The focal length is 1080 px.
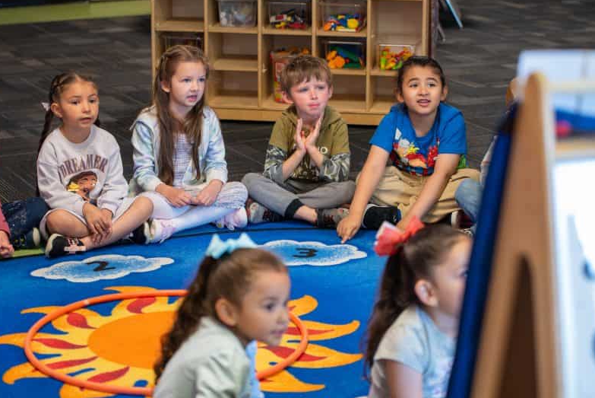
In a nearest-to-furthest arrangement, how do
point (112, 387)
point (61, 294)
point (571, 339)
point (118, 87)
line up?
1. point (571, 339)
2. point (112, 387)
3. point (61, 294)
4. point (118, 87)

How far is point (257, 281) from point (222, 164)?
210cm

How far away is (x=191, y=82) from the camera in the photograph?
384 centimetres

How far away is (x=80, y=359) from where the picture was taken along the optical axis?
287cm

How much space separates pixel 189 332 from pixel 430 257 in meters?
0.48

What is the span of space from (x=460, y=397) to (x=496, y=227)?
236 mm

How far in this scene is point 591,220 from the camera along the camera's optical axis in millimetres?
1255

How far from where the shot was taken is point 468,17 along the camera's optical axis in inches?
352

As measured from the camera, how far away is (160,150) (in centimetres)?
396

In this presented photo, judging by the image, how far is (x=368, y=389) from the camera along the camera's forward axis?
2712 mm

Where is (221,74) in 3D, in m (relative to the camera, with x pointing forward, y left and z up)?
(5.72, 0.40, 0.66)

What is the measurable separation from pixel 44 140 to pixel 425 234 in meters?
2.12

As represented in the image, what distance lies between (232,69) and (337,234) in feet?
5.87

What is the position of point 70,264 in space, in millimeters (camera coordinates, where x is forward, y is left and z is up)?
(3604, 764, -220)

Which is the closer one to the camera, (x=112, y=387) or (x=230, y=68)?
(x=112, y=387)

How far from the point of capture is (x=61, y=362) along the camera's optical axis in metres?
2.85

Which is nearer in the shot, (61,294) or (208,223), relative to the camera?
(61,294)

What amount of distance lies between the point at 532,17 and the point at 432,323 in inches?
284

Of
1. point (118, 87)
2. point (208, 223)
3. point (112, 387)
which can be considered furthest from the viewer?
point (118, 87)

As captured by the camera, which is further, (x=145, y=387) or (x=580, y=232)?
(x=145, y=387)

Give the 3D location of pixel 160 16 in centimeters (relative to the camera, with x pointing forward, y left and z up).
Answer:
(551, 70, 94)

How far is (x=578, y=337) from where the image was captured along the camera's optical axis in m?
1.24

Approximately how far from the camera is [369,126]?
552 cm
